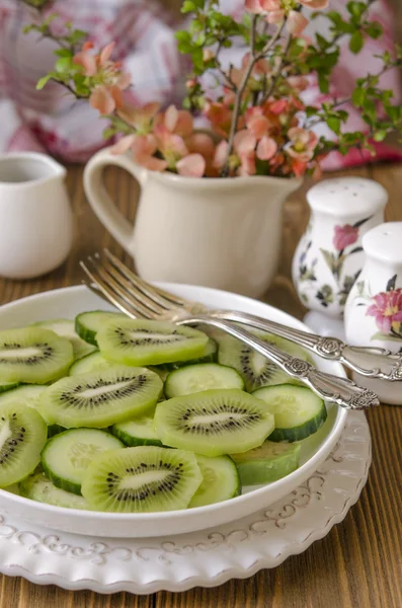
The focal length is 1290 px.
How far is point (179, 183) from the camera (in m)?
0.782
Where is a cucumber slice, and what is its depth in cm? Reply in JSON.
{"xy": [74, 455], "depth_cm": 62.1}
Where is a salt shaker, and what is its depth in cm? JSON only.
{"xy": [335, 246], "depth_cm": 78.0}
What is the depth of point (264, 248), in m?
0.825
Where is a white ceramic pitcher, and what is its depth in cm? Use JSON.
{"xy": [197, 226], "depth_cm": 80.2}
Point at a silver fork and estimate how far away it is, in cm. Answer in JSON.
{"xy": [307, 340], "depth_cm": 70.9}
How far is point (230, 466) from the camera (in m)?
0.619
